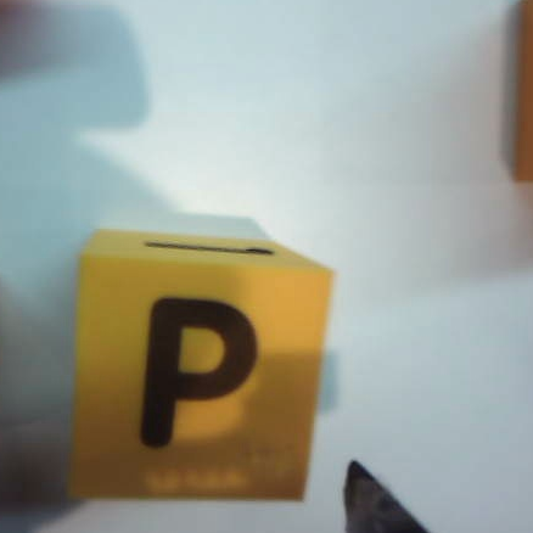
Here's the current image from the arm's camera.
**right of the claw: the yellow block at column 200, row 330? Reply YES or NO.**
YES.

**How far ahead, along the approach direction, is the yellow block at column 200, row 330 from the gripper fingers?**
22 mm.

